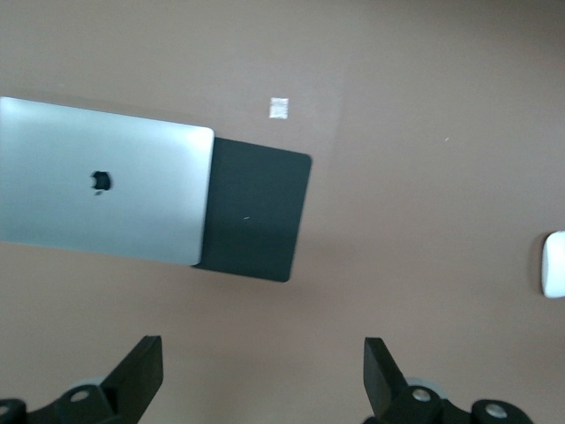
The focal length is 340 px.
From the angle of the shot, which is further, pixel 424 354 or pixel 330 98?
pixel 424 354

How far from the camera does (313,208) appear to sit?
53.6 cm

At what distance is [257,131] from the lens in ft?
1.681

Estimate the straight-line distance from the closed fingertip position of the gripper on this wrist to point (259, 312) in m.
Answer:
0.408

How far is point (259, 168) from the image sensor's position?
52.0 centimetres

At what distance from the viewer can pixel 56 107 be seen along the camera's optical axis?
0.483 metres

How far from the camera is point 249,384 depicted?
0.581 metres

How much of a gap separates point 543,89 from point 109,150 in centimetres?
66.3

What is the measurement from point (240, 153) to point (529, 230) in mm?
487

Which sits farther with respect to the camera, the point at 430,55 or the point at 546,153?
the point at 546,153

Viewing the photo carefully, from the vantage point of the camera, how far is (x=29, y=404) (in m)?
0.567

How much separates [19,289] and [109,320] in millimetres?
145

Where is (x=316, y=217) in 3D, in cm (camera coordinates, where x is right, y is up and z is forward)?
(4.9, -0.3, 53.9)

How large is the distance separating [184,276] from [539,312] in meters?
0.607

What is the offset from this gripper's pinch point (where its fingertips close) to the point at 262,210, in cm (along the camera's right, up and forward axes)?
(-2.5, 7.0, 36.6)

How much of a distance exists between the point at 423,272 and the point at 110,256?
503mm

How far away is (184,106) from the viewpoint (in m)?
0.502

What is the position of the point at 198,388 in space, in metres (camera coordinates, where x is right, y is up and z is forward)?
(-0.148, -0.293, 0.578)

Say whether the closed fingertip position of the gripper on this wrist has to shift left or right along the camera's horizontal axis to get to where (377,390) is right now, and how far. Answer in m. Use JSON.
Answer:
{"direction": "right", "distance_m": 0.044}

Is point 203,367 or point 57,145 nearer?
point 57,145

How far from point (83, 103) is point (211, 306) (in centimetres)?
36.1

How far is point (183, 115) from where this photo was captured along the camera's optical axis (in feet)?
1.652

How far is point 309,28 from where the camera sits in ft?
1.614

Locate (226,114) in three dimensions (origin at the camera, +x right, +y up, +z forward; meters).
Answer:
(-0.087, 0.150, 0.506)

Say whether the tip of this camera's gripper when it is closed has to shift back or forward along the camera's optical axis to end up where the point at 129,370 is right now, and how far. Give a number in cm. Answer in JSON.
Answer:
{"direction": "back", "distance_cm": 4.3}
